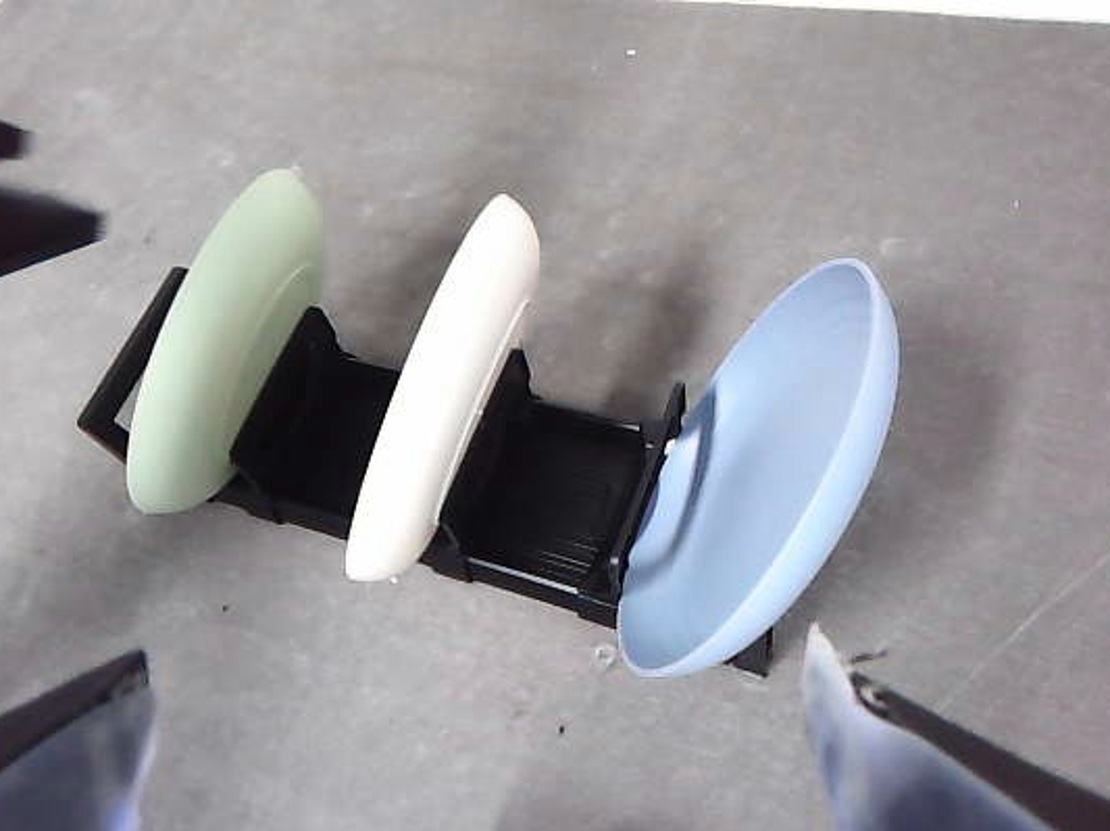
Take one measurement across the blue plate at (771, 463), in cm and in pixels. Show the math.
Real span ≈ 17.9 cm
Opposite edges: (665, 674), (868, 268)
Span in the image = √((868 − 665)² + (674 − 268)²) = 454 px
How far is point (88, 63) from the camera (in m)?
0.818
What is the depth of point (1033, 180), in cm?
55.0
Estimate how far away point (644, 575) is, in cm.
47.8
